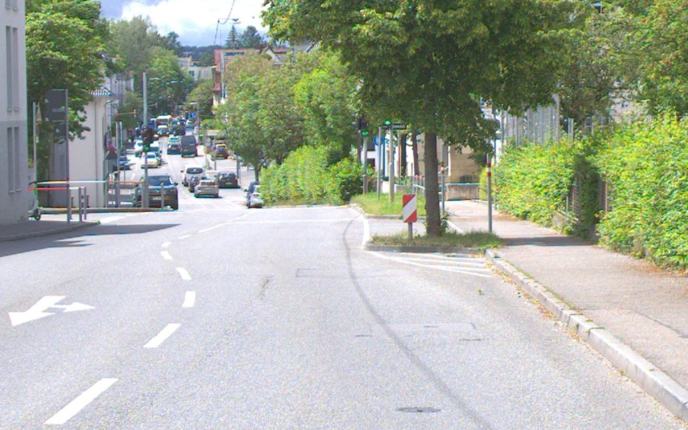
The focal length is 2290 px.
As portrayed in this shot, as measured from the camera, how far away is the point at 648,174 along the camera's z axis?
112 ft

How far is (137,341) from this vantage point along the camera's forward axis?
20473 millimetres

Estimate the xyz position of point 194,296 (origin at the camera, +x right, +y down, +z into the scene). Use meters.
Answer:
(-1.77, 0.96, 27.22)

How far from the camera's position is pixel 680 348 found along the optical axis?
17827 mm

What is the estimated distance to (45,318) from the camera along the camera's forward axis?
910 inches

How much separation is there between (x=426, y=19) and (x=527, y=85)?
10.7 ft

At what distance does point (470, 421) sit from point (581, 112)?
35.4 m

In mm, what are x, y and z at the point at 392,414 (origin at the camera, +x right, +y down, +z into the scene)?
(306, 1241, 14357)

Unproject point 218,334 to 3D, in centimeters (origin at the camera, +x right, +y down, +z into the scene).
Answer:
(-116, 111, 2128)

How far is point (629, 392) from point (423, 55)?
25004 mm

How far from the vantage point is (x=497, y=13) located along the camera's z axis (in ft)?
130

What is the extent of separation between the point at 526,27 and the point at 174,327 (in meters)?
19.8

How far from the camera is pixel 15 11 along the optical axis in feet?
203

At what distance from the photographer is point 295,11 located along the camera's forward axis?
138 ft

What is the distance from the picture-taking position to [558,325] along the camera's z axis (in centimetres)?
2214

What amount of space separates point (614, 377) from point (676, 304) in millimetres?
6281

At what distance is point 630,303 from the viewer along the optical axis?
23.3 metres
